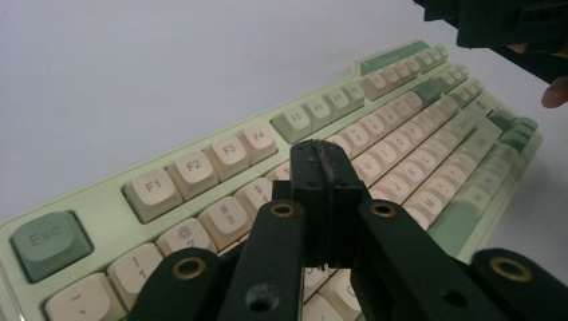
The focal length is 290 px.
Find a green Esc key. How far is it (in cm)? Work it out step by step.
Location: (50, 241)
Edges: (38, 218), (62, 267)
Apparent size = √((62 - 38)² + (267 - 218)²) = 55 px
Actual size ≈ 1.9 cm
Distance from the camera = focal length × actual size / apparent size = 290 × 1.9 / 55 = 10.0 cm
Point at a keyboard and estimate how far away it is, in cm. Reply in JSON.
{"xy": [441, 146], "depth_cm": 19.9}
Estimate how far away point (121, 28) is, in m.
0.24
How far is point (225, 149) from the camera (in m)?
0.14
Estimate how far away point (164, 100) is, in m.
0.20
